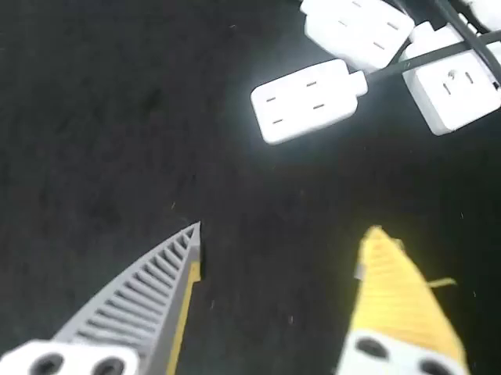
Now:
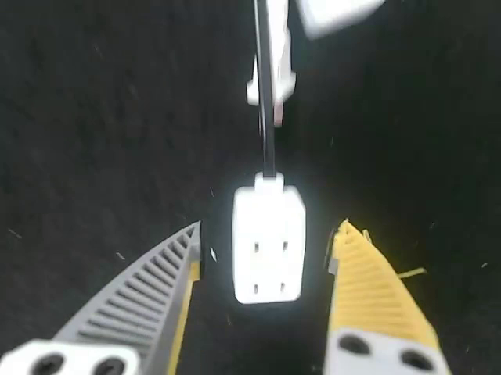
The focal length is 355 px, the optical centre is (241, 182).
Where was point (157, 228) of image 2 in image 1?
[323, 294]
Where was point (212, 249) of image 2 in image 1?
hidden
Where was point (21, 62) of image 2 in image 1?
[217, 172]
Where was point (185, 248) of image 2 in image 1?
on the gripper
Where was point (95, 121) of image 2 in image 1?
[271, 210]
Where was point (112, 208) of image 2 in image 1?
[286, 279]
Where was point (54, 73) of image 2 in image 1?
[240, 178]
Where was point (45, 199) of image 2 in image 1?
[235, 273]
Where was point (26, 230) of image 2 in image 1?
[221, 299]
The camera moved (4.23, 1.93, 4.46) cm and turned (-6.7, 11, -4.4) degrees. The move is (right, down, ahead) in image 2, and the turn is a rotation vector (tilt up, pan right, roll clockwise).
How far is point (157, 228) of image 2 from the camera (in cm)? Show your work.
Match in image 1: (323, 294)
Lens distortion: small
Without the rotation = (323, 294) rotated by (6.7, -11, 4.4) degrees = (245, 251)
Parallax in x = 245 − 157 = 88 px
Pixels from centre = 245 − 241 = 4 px
Depth = (focal length × move right − pixels from centre × move ahead) / parallax = (355 × 4.23 − 4 × 4.46) / 88 = (1501.65 − 17.84) / 88 = 1483.81 / 88 = 16.9 cm
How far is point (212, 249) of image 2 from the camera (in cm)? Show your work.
Match in image 1: hidden, so can't triangulate
Estimated depth ≈ 17.3 cm
